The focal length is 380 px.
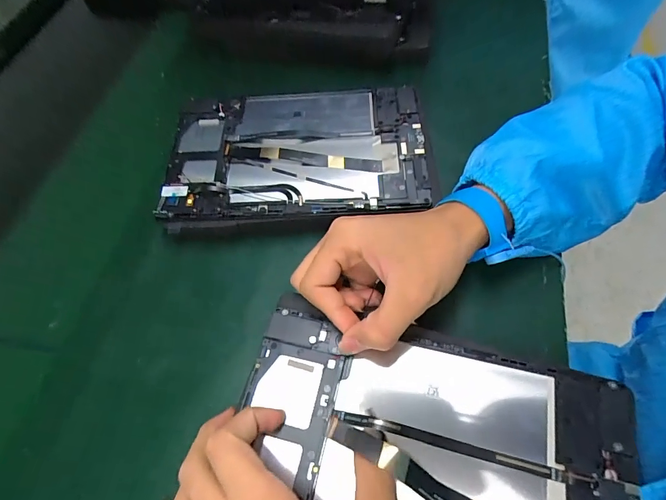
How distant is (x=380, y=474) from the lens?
21.1 centimetres

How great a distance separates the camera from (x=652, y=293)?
1026mm

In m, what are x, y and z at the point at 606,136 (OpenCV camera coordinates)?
(0.213, -0.089, 0.294)

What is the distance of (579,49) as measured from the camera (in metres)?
0.71

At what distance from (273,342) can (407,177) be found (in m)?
0.18

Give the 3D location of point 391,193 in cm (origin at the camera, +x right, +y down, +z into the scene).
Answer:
(5.0, -4.8, 32.2)

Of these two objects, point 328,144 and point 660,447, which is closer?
point 660,447

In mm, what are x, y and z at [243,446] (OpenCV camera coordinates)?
(-49, 108, 207)

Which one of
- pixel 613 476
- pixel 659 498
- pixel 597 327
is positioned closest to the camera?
pixel 613 476

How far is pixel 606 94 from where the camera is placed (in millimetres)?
305

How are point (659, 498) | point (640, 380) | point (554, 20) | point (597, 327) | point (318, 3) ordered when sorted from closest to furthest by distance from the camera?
point (659, 498), point (640, 380), point (318, 3), point (554, 20), point (597, 327)

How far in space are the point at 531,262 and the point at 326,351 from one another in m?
0.18

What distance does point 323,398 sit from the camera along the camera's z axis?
0.830ft

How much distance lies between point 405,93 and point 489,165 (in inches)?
5.35

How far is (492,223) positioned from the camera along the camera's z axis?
27.1cm

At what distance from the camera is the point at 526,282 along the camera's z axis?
0.31 meters

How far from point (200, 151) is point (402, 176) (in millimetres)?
192

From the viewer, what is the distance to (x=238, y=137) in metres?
0.36

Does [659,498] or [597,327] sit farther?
[597,327]

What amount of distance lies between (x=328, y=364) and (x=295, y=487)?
2.96 inches

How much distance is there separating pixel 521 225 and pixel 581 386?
4.36 inches

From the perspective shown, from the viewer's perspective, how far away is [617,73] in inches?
12.42

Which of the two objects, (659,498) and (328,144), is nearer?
(659,498)
